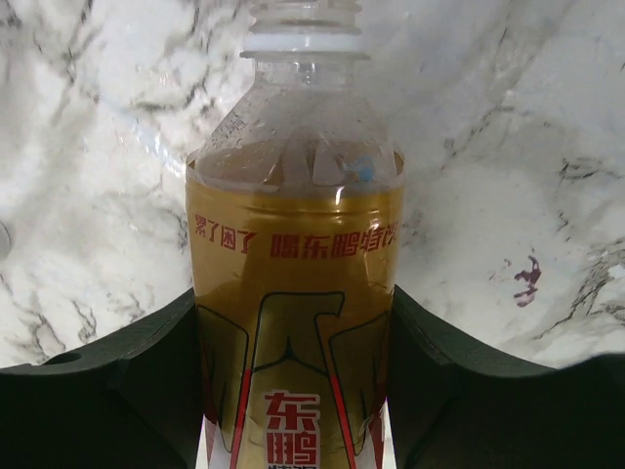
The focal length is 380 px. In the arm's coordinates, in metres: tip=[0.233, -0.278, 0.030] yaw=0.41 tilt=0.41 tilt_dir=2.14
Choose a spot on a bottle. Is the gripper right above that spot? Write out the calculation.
Bottle: at (296, 181)
Going straight down, the gripper lands at: (298, 287)
Offset right in the image ≈ 0.006 m
Offset up in the image ≈ 0.055 m
Image right, in the arm's axes = (cos(yaw), sin(yaw)) = (cos(0.41), sin(0.41)) = (0.917, 0.399)
Image up, in the arm's axes = (-sin(yaw), cos(yaw)) = (-0.399, 0.917)
Move = offset right * image right + offset up * image up = 0.006 * (0.917, 0.399) + 0.055 * (-0.399, 0.917) = (-0.016, 0.053) m
Target = tip + move = (0.233, -0.278) + (-0.016, 0.053) = (0.217, -0.225) m
Length of the move = sqrt((-0.016)^2 + 0.053^2) = 0.055 m
Lined up (within 0.02 m)? 0.055 >= 0.02, so no
